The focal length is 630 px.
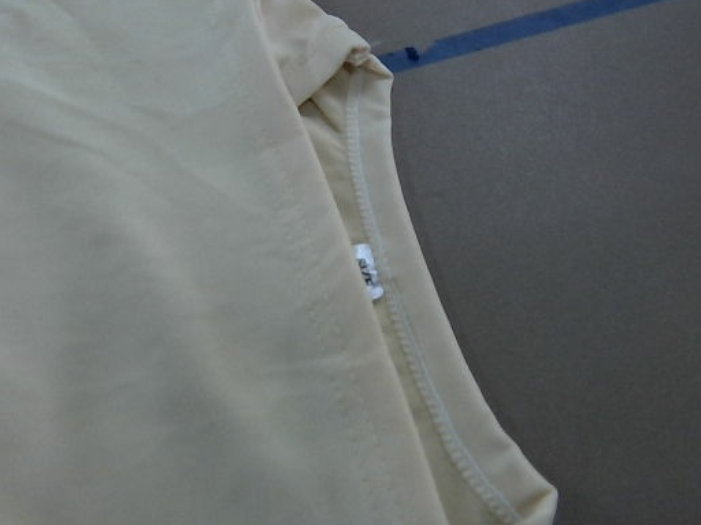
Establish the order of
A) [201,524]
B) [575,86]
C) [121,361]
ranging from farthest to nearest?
[575,86]
[121,361]
[201,524]

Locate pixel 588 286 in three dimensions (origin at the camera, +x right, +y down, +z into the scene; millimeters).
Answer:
(73, 7, 191)

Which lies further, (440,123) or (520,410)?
(440,123)

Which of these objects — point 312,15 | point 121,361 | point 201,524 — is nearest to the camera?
point 201,524

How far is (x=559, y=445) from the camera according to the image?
0.17 m

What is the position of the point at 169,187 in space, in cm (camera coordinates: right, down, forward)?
(-6.3, -2.6, 22.3)

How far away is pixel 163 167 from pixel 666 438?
182mm

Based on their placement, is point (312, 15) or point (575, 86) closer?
point (575, 86)

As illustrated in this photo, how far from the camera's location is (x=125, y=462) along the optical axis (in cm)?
18.6

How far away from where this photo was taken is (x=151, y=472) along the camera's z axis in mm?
184

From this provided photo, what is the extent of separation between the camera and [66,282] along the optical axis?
8.31 inches

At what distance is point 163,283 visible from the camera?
20.7cm

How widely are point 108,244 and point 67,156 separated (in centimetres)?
4.1

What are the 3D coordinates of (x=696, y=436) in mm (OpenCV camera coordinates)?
(94, 47, 169)

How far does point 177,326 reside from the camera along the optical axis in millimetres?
201

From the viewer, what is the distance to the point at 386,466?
0.17 meters

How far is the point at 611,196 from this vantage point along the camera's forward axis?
0.20 m

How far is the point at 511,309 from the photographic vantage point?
0.632 feet

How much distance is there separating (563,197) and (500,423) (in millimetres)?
76

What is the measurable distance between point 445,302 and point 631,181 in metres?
0.07

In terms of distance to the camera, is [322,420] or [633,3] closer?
[322,420]

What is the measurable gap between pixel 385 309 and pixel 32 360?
11.1 cm

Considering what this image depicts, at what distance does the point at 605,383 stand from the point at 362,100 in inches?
4.97
